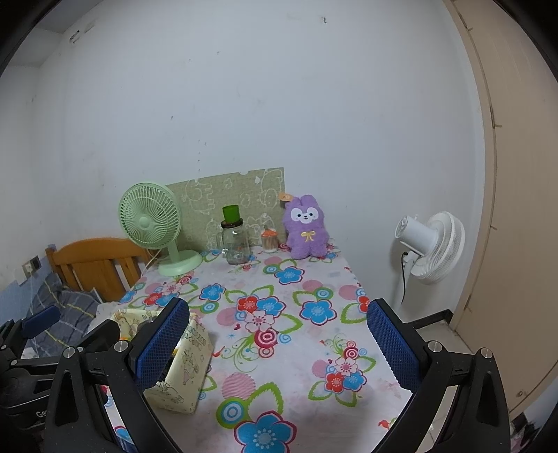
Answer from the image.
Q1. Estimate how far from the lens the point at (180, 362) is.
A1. 0.241 m.

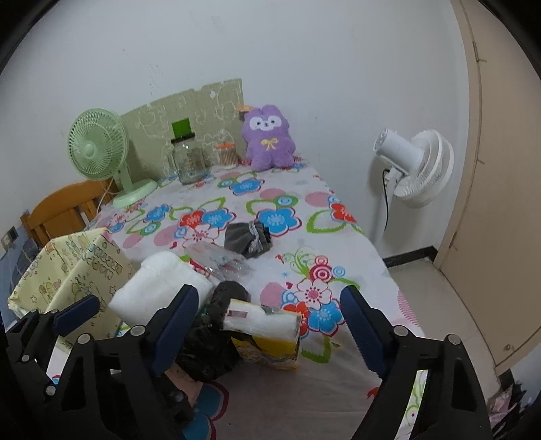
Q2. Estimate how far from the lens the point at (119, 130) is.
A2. 0.391 m.

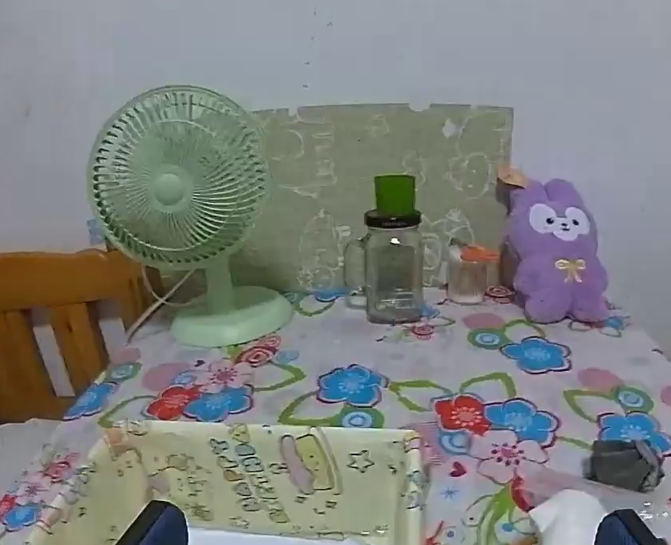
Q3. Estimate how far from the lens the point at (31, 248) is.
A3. 0.790 m.

